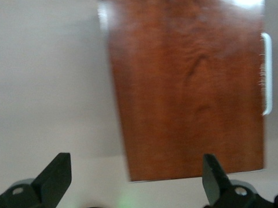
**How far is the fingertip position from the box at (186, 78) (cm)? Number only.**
23.8

